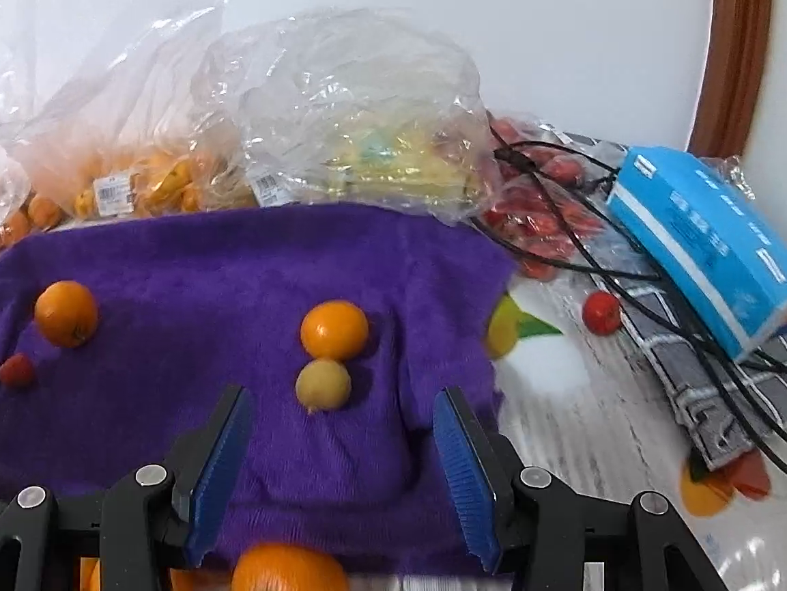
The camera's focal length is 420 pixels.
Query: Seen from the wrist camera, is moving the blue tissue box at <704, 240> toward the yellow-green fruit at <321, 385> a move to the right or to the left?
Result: left
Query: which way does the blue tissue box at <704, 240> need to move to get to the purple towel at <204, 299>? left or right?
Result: left
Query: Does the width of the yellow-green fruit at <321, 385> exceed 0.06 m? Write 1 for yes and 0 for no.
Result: 0
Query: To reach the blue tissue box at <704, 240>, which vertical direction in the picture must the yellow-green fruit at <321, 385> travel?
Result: up
